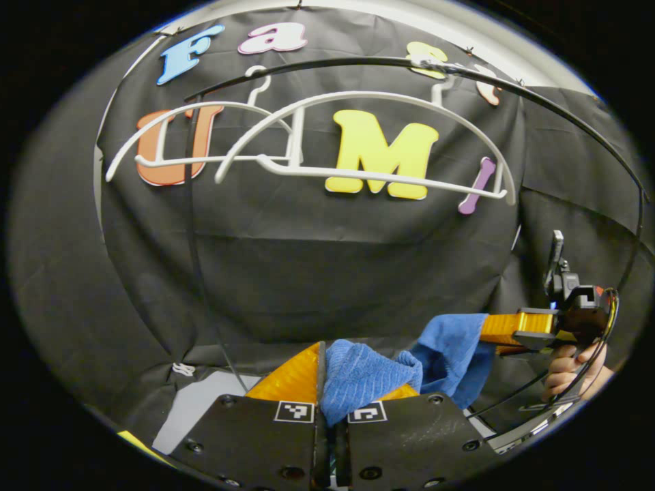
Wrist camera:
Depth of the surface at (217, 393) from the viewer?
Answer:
Roughly 72.4cm from the viewpoint.
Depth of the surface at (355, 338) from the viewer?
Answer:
Roughly 82.1cm from the viewpoint.
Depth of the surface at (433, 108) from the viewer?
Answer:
Roughly 14.3cm from the viewpoint.
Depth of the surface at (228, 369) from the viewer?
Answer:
Roughly 86.9cm from the viewpoint.
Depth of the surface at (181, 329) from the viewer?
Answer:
Roughly 68.4cm from the viewpoint.
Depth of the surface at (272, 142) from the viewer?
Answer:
Roughly 48.6cm from the viewpoint.
